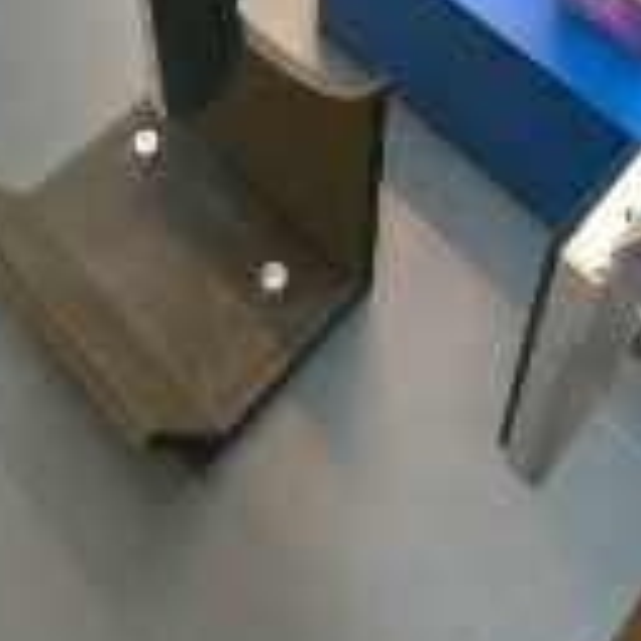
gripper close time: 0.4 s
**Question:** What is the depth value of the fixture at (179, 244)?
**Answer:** Roughly 12.1 inches.

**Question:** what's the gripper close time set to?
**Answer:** The gripper close time is 0.4 s.

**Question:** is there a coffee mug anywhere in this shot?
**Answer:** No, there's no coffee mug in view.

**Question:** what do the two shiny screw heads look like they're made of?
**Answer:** Bare metal, probably steel

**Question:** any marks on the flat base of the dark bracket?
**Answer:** Yes, there are some pale scratch-like marks on it, near the front edge.

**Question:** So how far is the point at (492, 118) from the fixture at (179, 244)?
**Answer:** Roughly 5.1 inches.

